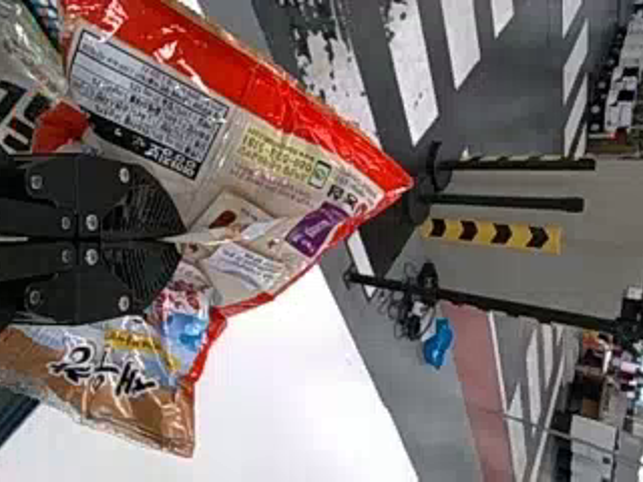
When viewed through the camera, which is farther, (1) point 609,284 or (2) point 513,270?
(2) point 513,270

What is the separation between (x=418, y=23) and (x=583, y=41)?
238.04 inches

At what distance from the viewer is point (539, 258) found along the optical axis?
2.437 m

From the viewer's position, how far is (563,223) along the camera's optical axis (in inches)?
94.79

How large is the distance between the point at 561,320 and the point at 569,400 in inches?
410.89

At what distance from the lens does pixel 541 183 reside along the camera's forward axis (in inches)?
107.95

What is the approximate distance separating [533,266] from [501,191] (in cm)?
57.0

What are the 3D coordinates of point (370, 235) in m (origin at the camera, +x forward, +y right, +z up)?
(2.309, 0.258, 0.027)

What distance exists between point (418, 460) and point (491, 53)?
3.219 m

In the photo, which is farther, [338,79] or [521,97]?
[521,97]

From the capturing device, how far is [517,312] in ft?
5.589

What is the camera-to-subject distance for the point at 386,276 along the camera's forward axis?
2.497m

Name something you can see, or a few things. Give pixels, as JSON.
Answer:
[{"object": "printed label", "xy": [147, 101]}]

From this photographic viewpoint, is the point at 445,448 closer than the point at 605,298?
No

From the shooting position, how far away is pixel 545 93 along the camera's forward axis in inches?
203.01

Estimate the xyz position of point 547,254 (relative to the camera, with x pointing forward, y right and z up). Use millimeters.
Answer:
(2393, 1233, -71)

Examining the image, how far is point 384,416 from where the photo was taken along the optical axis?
37.69 inches

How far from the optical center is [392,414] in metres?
2.769
